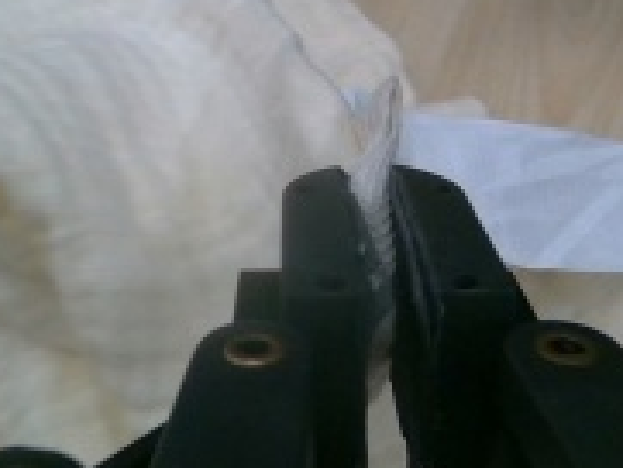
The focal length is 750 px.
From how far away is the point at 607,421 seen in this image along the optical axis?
0.062m

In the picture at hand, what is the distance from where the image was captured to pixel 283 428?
0.206 ft

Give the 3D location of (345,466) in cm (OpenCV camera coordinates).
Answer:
(0.3, 2.4, 7.9)

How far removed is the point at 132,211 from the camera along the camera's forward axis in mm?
139

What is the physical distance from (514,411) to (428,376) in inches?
0.47

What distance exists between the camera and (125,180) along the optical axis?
0.142 metres

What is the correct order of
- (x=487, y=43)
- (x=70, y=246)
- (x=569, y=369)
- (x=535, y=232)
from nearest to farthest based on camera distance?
(x=569, y=369), (x=70, y=246), (x=535, y=232), (x=487, y=43)

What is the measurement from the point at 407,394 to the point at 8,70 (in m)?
0.123

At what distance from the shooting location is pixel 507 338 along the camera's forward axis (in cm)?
7.4

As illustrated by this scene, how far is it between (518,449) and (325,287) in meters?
0.025

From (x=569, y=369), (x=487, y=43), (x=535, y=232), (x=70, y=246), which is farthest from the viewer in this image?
(x=487, y=43)

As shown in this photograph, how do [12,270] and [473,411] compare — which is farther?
[12,270]

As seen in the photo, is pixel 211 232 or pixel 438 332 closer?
pixel 438 332

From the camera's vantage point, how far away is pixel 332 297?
7.8 cm

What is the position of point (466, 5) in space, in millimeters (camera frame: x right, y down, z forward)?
(50, -74, 238)

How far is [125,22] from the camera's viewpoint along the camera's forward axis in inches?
6.87

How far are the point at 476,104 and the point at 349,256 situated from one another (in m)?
0.136

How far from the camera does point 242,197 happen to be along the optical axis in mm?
142

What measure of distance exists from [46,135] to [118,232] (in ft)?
0.098

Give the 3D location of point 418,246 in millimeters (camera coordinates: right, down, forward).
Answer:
(12, 1, 88)

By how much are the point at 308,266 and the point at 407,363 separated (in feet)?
0.053

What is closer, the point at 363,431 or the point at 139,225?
the point at 363,431

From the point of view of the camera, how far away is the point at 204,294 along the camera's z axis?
141mm
